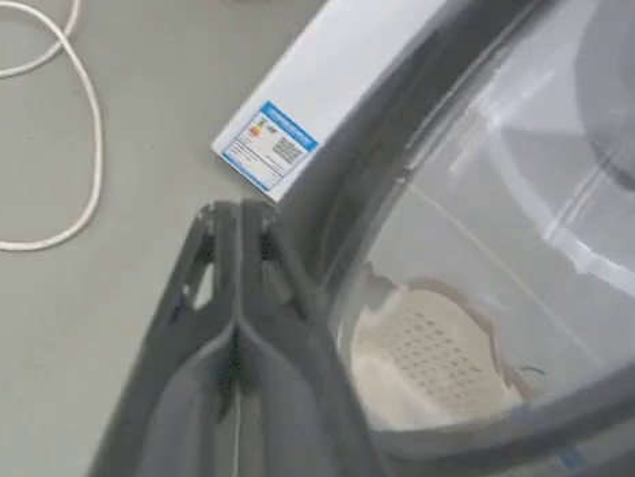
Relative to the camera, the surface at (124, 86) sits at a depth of 75.1 centimeters.
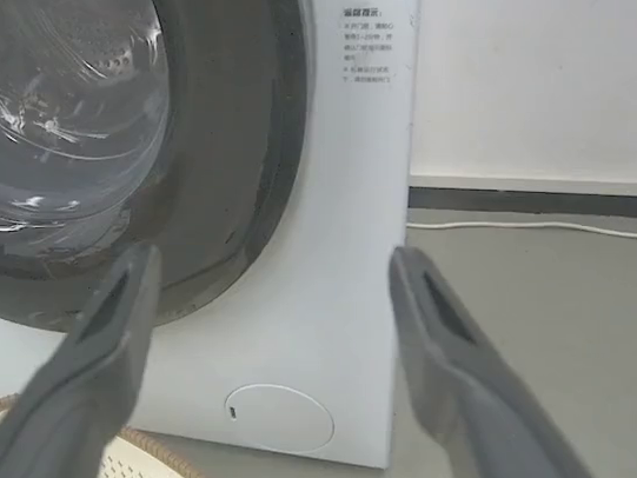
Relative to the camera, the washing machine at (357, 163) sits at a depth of 40.3 centimeters.
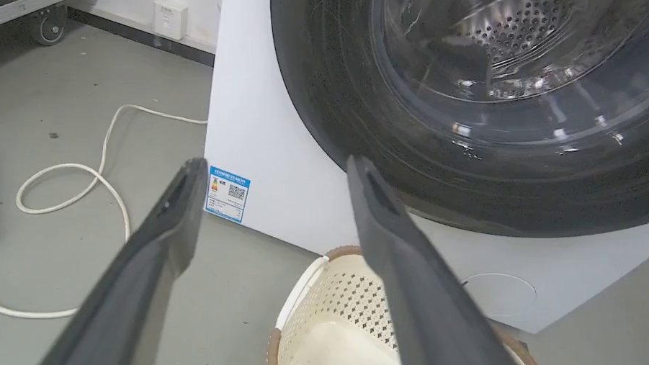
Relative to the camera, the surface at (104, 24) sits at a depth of 103.1 centimeters.
